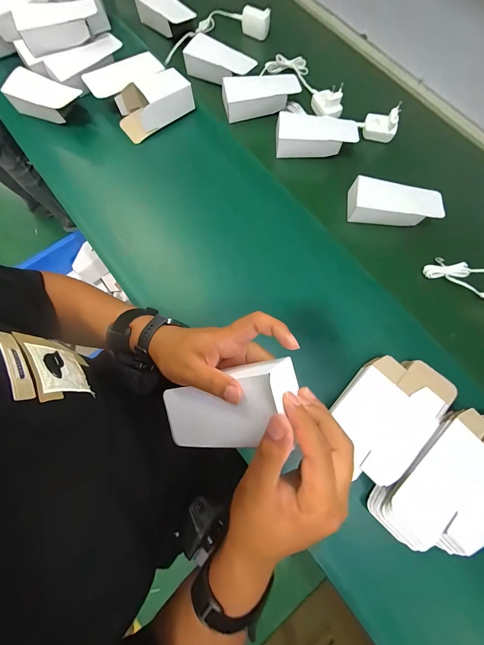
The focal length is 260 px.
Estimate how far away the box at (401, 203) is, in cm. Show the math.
Edge pixels: (347, 198), (444, 207)
Physical size ≈ 17.1 cm
Size in the image = √((444 - 347)² + (207 - 198)²) = 97 px
Distance from the camera = focal length × physical size / size in the image = 260 × 17.1 / 97 = 45.8 cm
